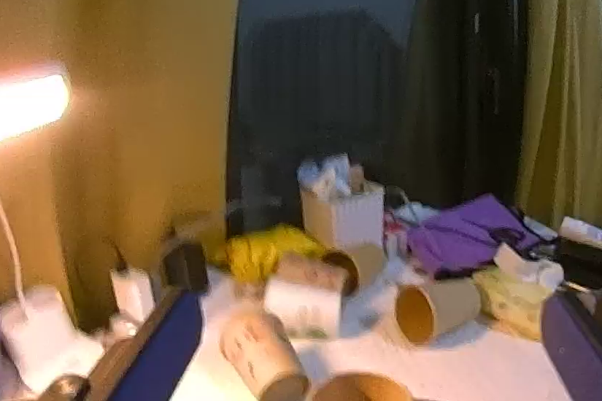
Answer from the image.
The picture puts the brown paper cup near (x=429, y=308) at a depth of 0.493 m.
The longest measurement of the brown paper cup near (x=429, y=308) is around 0.102 m.
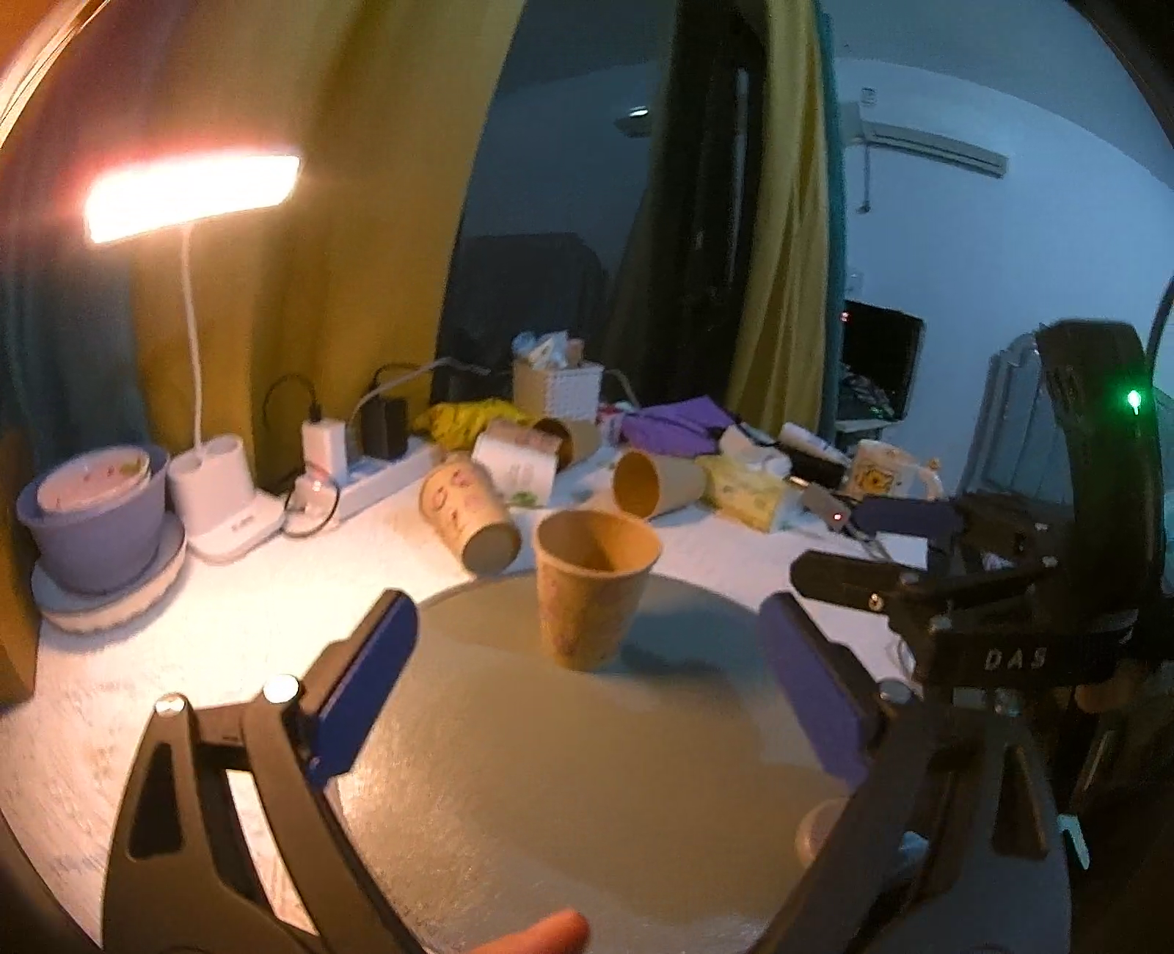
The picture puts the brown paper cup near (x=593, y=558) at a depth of 0.294 m.
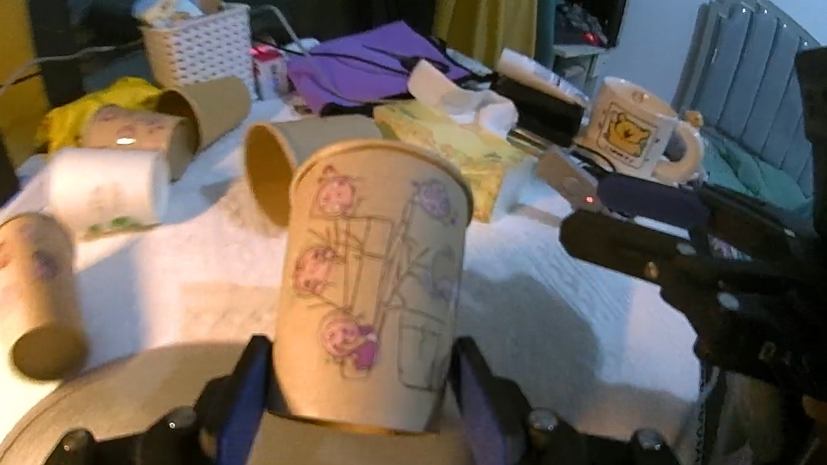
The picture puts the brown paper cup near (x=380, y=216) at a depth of 0.108 m.
